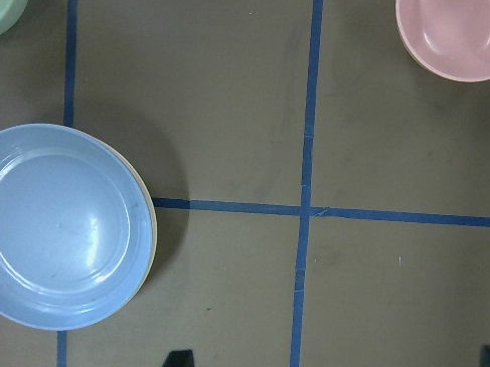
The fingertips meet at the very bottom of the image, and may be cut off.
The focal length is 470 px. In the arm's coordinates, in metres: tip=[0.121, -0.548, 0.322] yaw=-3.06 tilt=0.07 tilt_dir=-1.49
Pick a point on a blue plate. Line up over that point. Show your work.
Blue plate: at (66, 225)
Spot straight below the gripper: (313, 237)
Gap right in the image ≈ -0.254 m
Gap up in the image ≈ 0.018 m
Image right, in the arm's axes = (cos(yaw), sin(yaw)) = (cos(-3.06), sin(-3.06)) = (-0.997, -0.082)
Image up, in the arm's axes = (-sin(yaw), cos(yaw)) = (0.082, -0.997)
Move = gap right × image right + gap up × image up = -0.254 × (-0.997, -0.082) + 0.018 × (0.082, -0.997) = (0.255, 0.003) m
New position = tip + move = (0.121, -0.548) + (0.255, 0.003) = (0.376, -0.545) m
Length of the move = √(0.255² + 0.003²) = 0.255 m
Lined up before moving (within 0.02 m)? 0.255 ≥ 0.02, so no
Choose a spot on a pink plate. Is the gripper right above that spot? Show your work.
Pink plate: at (471, 4)
Spot straight below the gripper: (313, 237)
Gap right in the image ≈ 0.161 m
Gap up in the image ≈ 0.234 m
Image right, in the arm's axes = (cos(yaw), sin(yaw)) = (cos(-3.06), sin(-3.06)) = (-0.997, -0.082)
Image up, in the arm's axes = (-sin(yaw), cos(yaw)) = (0.082, -0.997)
Move = gap right × image right + gap up × image up = 0.161 × (-0.997, -0.082) + 0.234 × (0.082, -0.997) = (-0.141, -0.246) m
New position = tip + move = (0.121, -0.548) + (-0.141, -0.246) = (-0.020, -0.794) m
Length of the move = √((-0.141)² + (-0.246)²) = 0.284 m
Lined up (within 0.02 m)? 0.284 ≥ 0.02, so no
